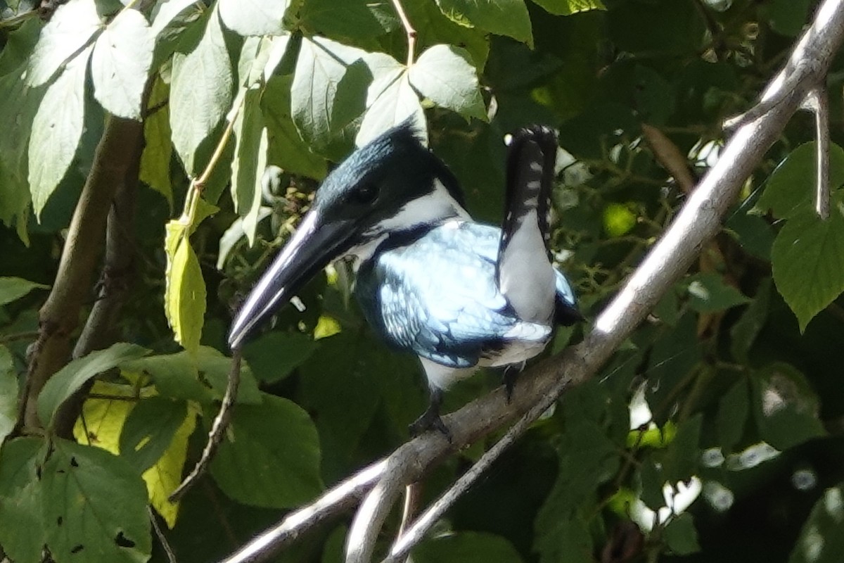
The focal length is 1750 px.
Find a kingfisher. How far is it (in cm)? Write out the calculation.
Pixel: (431, 258)
Opposite edges: (290, 241), (568, 281)
Size in the image = √((568 - 290)² + (281 - 241)²) = 281 px
Real size ≈ 11.5 cm
Depth = focal length × real size / size in the image = 1750 × 11.5 / 281 = 71.6 cm
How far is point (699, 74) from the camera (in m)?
0.86
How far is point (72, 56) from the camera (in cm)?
63.7
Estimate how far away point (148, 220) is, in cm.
94.4
